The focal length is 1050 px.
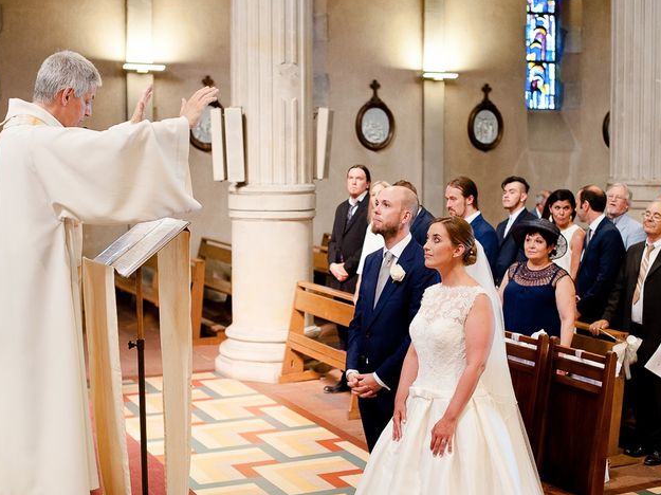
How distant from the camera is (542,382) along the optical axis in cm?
581

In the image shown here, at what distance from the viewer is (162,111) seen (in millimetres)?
13038

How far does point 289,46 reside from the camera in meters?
8.78

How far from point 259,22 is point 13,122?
4945mm

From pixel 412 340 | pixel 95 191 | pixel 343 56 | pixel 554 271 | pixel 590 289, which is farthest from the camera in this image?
pixel 343 56

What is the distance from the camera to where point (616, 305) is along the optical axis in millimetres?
7125

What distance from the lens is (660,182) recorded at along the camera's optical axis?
380 inches

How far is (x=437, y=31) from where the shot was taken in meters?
14.4

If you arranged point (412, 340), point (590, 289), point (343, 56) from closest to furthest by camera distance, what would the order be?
1. point (412, 340)
2. point (590, 289)
3. point (343, 56)

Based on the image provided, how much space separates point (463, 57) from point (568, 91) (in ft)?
7.26

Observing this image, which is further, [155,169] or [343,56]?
[343,56]

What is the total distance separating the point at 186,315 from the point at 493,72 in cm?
1145

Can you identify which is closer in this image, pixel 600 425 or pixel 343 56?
pixel 600 425

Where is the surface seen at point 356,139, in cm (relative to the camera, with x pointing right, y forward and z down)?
(36, 1424, -147)

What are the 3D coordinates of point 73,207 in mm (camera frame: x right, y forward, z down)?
(-955, 3904, -147)

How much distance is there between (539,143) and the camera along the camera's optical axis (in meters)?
16.0

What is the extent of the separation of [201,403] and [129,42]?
6.09 meters

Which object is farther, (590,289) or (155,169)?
(590,289)

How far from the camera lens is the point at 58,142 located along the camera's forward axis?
3.90 m

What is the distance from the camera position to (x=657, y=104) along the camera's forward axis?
380 inches

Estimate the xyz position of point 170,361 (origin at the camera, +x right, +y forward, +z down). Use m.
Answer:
(-0.67, 4.40, 0.48)

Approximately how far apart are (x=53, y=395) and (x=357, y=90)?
418 inches

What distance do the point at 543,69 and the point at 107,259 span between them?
12877 millimetres
